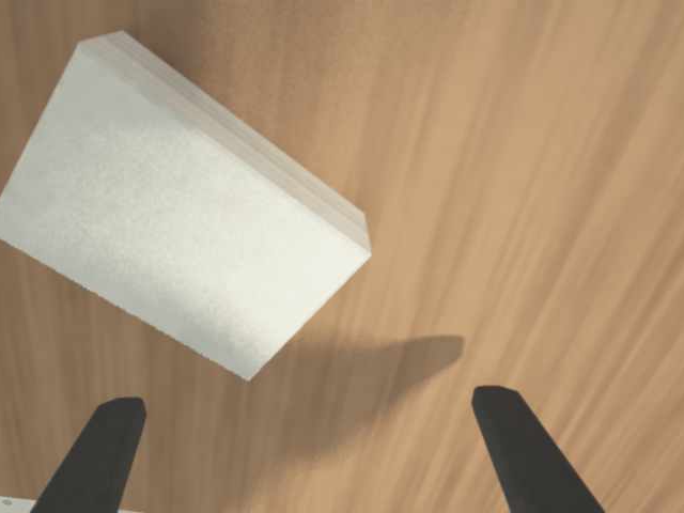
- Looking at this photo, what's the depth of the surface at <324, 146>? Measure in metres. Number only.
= 0.075
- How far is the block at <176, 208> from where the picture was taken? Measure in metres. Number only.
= 0.062
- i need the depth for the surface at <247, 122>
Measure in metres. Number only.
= 0.072
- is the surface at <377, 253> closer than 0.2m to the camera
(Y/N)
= Y
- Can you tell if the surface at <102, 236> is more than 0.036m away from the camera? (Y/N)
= Y
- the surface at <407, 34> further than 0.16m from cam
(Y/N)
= N
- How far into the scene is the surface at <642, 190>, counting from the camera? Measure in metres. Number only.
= 0.080
